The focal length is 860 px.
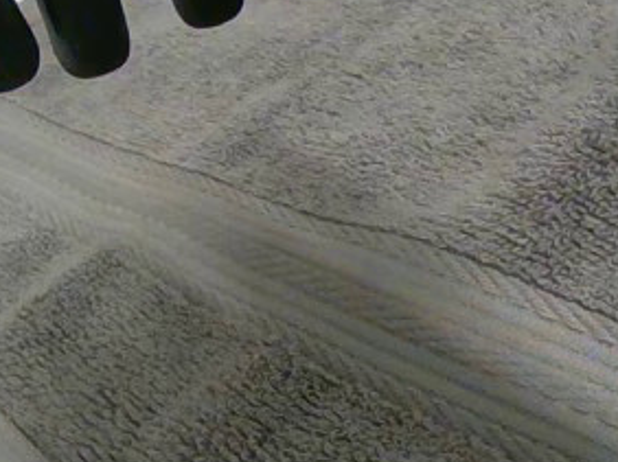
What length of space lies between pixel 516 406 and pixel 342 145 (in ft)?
0.322

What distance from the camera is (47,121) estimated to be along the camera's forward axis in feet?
0.998

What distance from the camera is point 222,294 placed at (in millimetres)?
205

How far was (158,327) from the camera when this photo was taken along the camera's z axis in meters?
0.206

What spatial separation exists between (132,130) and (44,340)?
0.283 feet

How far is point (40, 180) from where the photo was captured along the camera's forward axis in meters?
0.275

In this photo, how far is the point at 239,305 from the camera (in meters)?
0.200

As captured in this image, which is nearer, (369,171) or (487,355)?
(487,355)

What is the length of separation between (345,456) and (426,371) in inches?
0.91

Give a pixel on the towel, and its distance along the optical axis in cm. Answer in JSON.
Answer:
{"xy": [483, 412], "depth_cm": 15.9}

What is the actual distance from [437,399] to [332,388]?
2.2 cm

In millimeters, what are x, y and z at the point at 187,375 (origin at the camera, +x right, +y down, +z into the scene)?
(-27, 32, 191)

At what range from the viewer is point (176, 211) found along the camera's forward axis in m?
0.235

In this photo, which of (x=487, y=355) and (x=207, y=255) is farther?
(x=207, y=255)

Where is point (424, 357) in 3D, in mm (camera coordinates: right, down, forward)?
(23, 25, 172)

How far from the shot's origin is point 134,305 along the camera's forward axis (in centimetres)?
21.4

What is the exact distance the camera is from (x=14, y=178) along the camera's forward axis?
28.3 centimetres
